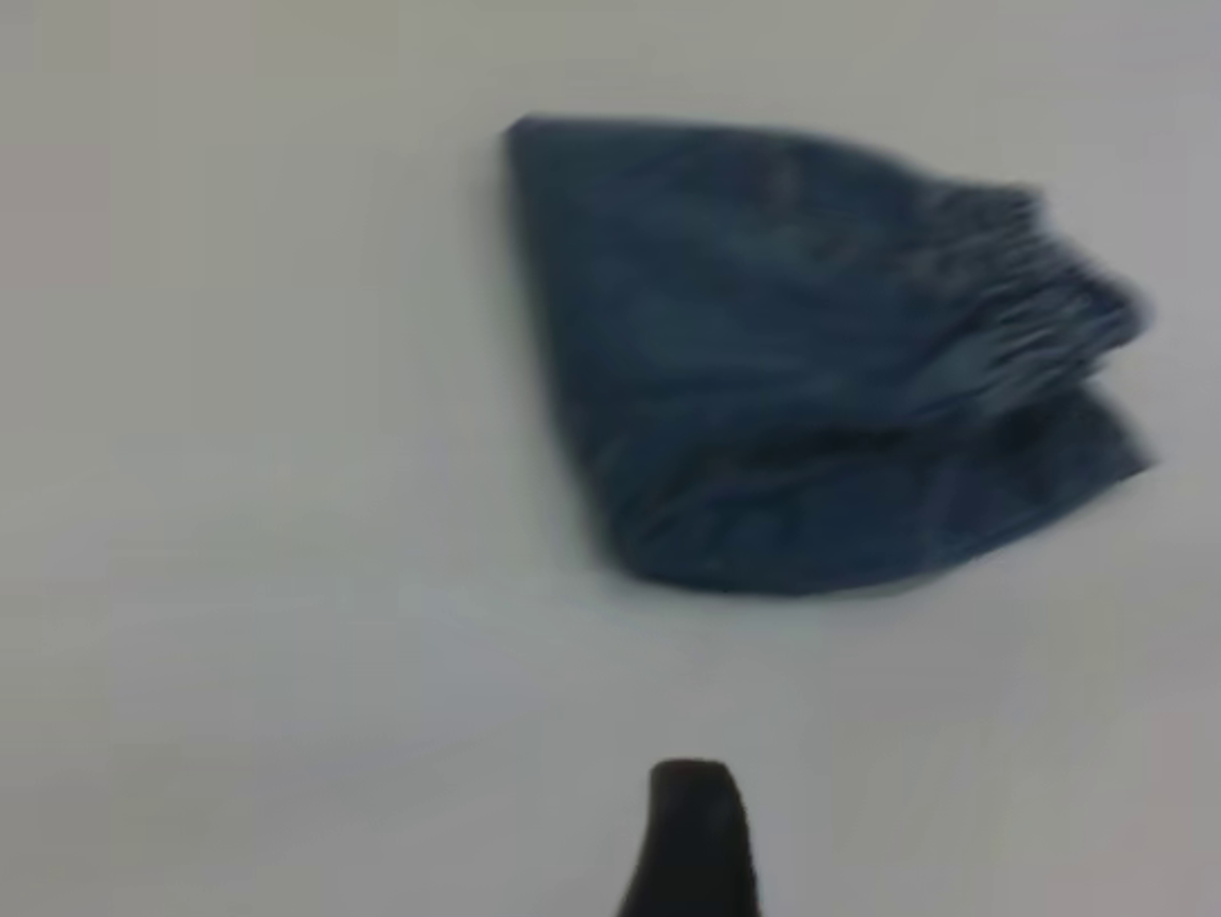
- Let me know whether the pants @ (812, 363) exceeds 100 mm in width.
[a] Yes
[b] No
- [a]
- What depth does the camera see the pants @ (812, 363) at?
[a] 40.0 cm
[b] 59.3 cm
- [b]
